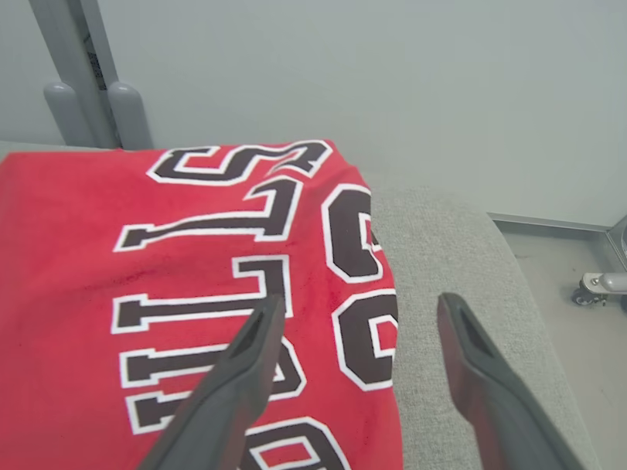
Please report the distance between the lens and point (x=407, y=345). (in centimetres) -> 24.9 cm
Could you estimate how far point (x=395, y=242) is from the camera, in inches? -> 12.1 in
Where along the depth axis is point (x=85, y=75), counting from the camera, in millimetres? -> 513 mm
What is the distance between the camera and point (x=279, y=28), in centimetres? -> 46.7 cm
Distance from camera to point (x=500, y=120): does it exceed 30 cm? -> yep
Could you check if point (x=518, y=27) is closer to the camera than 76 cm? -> yep
